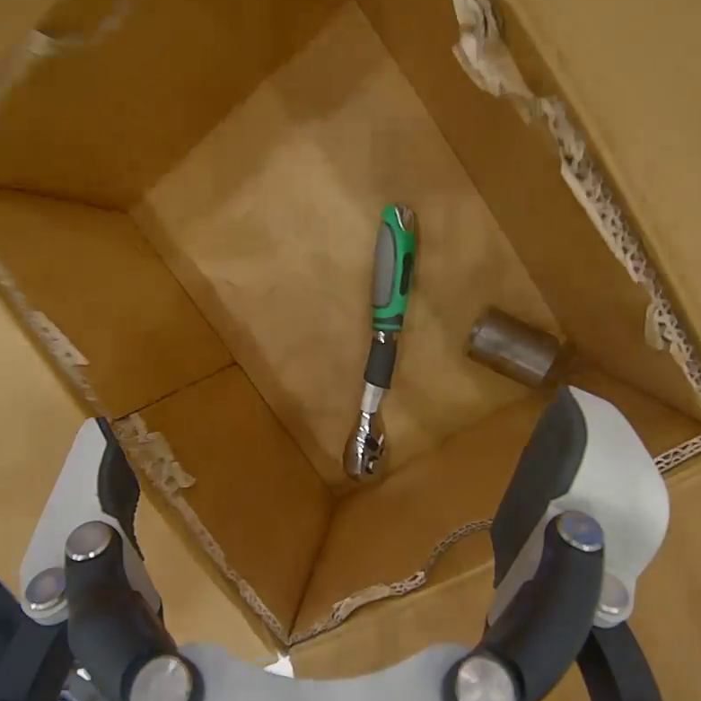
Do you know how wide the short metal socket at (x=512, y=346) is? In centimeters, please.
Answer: 3.7 centimeters wide.
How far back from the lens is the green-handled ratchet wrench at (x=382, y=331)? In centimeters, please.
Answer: Close to 30.7 centimeters.
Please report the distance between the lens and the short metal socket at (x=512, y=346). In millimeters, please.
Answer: Roughly 281 millimeters from the viewpoint.
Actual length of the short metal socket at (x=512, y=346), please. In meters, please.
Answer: I'd say 0.056 meters.
